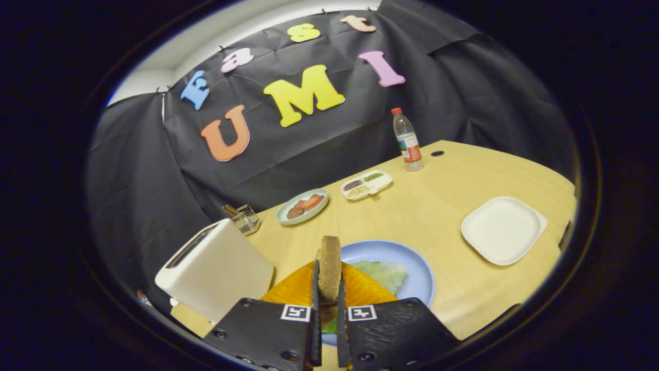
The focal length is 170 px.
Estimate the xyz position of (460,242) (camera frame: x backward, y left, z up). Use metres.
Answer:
(-0.185, -0.194, -0.096)

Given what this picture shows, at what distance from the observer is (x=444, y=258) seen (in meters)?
0.178

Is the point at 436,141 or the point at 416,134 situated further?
the point at 416,134

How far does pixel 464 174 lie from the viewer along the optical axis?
343 mm

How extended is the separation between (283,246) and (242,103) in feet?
2.849

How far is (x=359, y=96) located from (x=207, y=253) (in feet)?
2.936

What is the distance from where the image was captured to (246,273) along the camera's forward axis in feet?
0.699

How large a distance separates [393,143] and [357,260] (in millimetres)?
745

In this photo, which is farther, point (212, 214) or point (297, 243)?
point (212, 214)

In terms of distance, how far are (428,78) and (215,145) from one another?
132.3 cm

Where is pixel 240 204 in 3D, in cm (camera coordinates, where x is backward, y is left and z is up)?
(-86.4, 55.2, -11.0)

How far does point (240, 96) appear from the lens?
68.0 cm

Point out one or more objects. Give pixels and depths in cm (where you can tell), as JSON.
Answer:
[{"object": "orange-yellow bread slice", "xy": [296, 288], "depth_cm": 9.1}, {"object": "plastic water bottle", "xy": [408, 140]}, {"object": "white square tray", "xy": [502, 229]}, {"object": "wooden table", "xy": [443, 206], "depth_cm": 28.8}, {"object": "blue plate", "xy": [412, 263], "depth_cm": 18.5}, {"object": "small wire basket", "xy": [243, 219]}]

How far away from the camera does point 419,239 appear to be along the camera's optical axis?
24.3cm

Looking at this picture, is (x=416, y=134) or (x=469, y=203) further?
(x=416, y=134)

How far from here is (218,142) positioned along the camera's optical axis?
748 mm

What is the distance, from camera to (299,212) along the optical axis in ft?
1.809

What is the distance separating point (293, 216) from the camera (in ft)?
1.790
